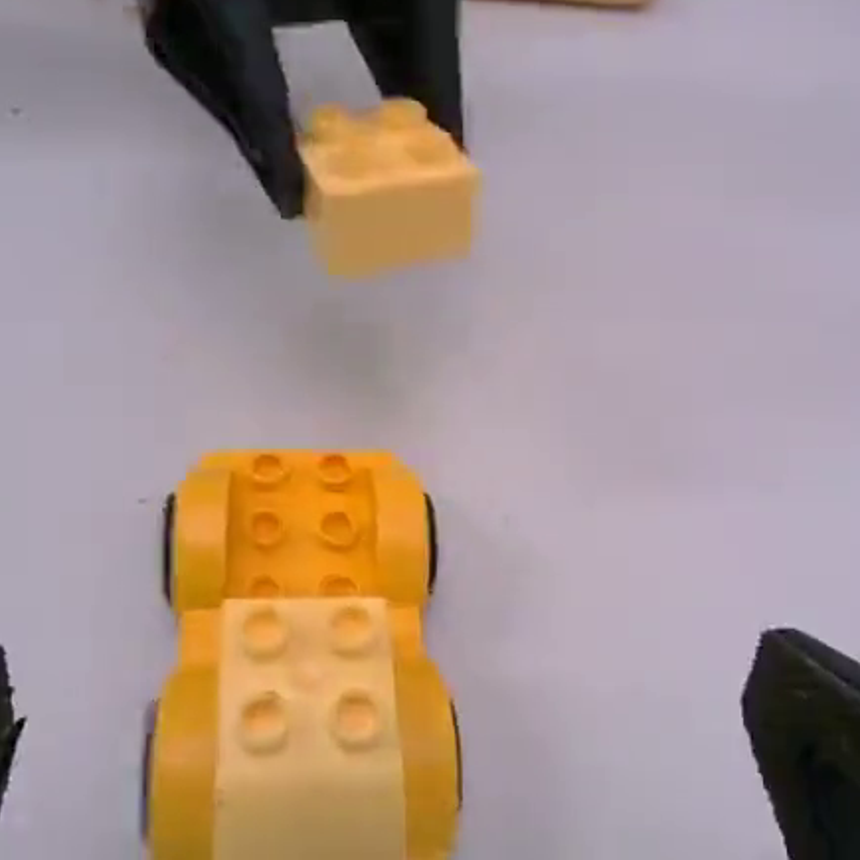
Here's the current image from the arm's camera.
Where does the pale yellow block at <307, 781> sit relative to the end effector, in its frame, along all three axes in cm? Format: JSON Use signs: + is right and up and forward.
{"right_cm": -1.3, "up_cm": -4.3, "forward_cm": 1.8}
